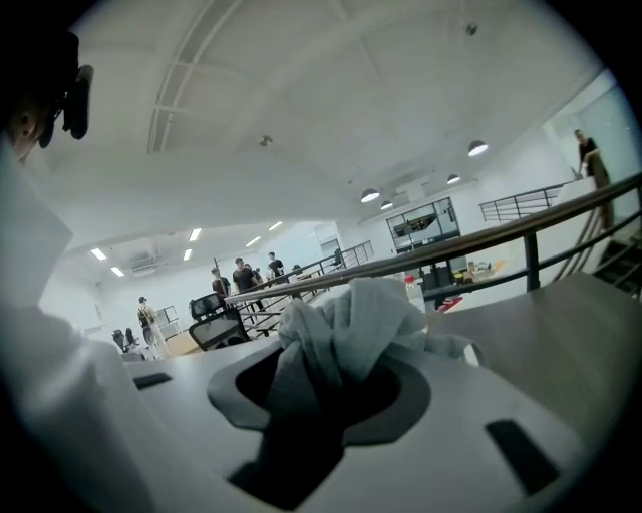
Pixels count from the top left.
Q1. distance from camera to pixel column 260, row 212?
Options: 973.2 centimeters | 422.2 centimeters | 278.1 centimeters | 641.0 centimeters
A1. 278.1 centimeters

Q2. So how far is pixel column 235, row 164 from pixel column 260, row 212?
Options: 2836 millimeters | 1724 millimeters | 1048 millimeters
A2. 1048 millimeters

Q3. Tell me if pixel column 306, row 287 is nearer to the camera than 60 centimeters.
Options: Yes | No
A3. No

